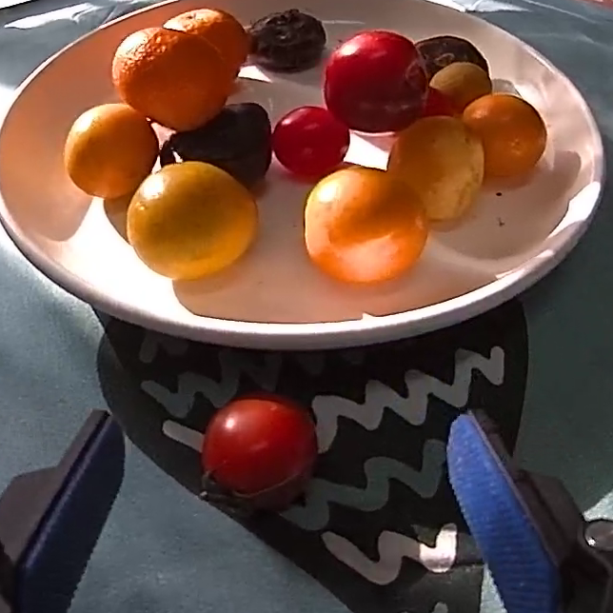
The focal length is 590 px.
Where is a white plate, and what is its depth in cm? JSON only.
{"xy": [271, 300], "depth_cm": 19.0}
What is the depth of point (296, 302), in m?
0.189
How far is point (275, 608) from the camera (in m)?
0.129
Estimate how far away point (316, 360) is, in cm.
18.4
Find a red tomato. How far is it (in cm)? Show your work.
Position in the image: (261, 442)
Edge pixels: (206, 427), (311, 467)
Size in the image = sqrt((311 - 206)^2 + (467 - 427)^2) = 112 px
Real size: about 2.8 cm
Depth = focal length * real size / size in the image = 590 * 2.8 / 112 = 14.8 cm
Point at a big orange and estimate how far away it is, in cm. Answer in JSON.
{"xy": [170, 76], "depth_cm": 19.8}
